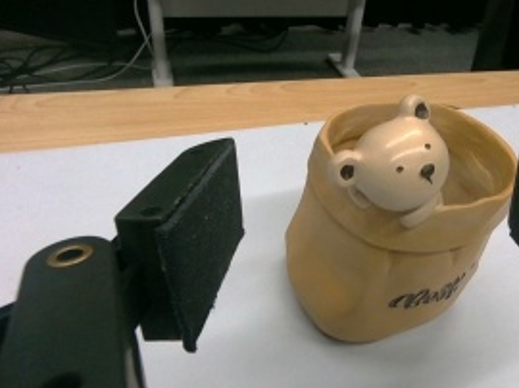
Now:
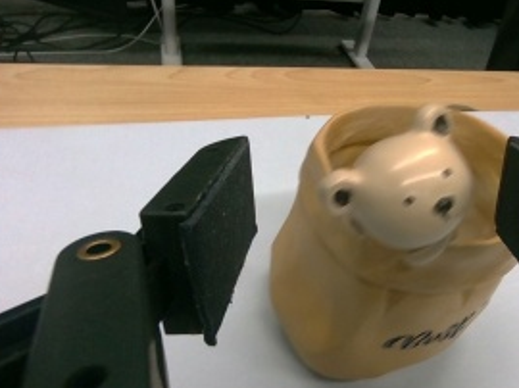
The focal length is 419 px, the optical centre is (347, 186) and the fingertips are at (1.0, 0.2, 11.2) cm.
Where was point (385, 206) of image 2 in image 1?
[381, 175]
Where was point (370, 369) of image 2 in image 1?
[379, 330]
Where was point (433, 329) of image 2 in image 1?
[430, 287]
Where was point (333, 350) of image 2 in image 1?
[347, 313]
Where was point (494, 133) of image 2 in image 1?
[471, 120]
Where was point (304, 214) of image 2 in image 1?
[314, 196]
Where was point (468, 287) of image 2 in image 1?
[456, 246]
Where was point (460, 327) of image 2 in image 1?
[454, 287]
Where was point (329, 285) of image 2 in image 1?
[340, 254]
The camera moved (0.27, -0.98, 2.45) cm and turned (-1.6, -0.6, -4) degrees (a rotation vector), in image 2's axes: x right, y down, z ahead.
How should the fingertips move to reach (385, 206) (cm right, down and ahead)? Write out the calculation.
Match in image 1: (381, 175)
Lens distortion: small
Without the rotation = (381, 175) rotated by (1.6, 0.6, 4) degrees = (387, 166)
Disparity in y = 166 − 206 = -40 px
Pixels from centre = 166 − 186 = -20 px
Depth = (focal length × move down − pixels from centre × move ahead) / disparity = (419 × (-0.98) − (-20) × 2.45) / (-40) = (-410.62 − (-49)) / (-40) = -361.62 / (-40) = 9.0 cm
Right of the camera = (x − centre x) × depth / focal length = (385 − 347) × 9.0 / 419 = 0.8 cm
Down from the camera = (y − centre y) × depth / focal length = (206 − 186) × 9.0 / 419 = 0.4 cm
From the fingertips = (right, down, depth) − fingertips = (0.8, 0.4, 9.0) − (1.0, 0.2, 11.2) = (-0.2, 0.2, -2.2) cm
Is that point where the fingertips would close? yes
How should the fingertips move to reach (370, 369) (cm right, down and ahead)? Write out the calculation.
Match in image 1: (379, 330)
Lens distortion: small
Without the rotation = (379, 330) rotated by (1.6, 0.6, 4) degrees = (373, 319)
Disparity in y = 319 − 369 = -50 px
Pixels from centre = 319 − 186 = 133 px
Depth = (focal length × move down − pixels from centre × move ahead) / disparity = (419 × (-0.98) − 133 × 2.45) / (-50) = (-410.62 − 325.85) / (-50) = -736.47 / (-50) = 14.7 cm
Right of the camera = (x − centre x) × depth / focal length = (370 − 347) × 14.7 / 419 = 0.8 cm
Down from the camera = (y − centre y) × depth / focal length = (369 − 186) × 14.7 / 419 = 6.4 cm
From the fingertips = (right, down, depth) − fingertips = (0.8, 6.4, 14.7) − (1.0, 0.2, 11.2) = (-0.2, 6.2, 3.5) cm
Is that point where the fingertips would close? no
